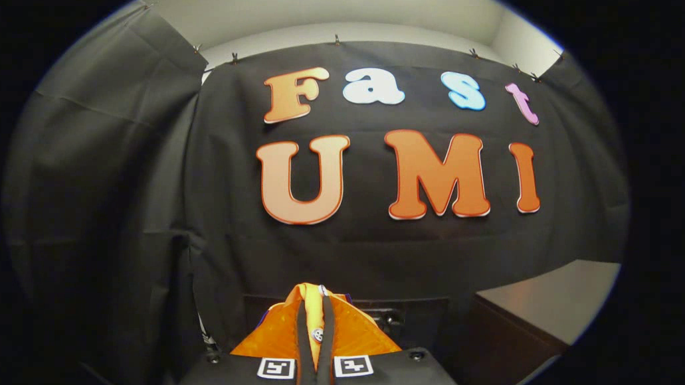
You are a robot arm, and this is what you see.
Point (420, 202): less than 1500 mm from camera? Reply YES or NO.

YES

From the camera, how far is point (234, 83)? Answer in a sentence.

It's roughly 898 mm from the lens.

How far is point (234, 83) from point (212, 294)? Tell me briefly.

Best guess: 1150 mm.

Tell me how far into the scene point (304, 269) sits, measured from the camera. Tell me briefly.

About 692 mm from the camera.

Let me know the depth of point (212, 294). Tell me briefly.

639 mm or so.

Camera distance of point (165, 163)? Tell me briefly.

Looks like 587 mm.

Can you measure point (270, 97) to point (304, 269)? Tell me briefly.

~830 mm

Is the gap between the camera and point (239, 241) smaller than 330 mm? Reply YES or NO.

NO

